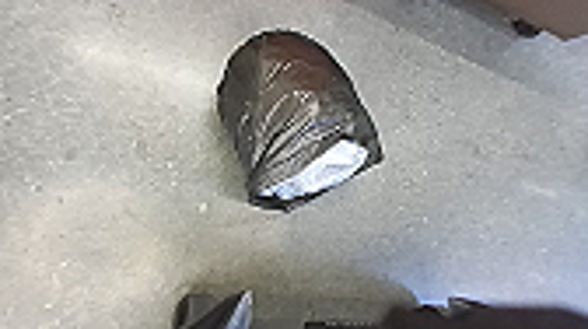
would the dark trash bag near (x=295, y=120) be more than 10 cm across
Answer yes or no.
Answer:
yes
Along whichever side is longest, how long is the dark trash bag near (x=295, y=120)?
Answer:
approximately 33.7 cm
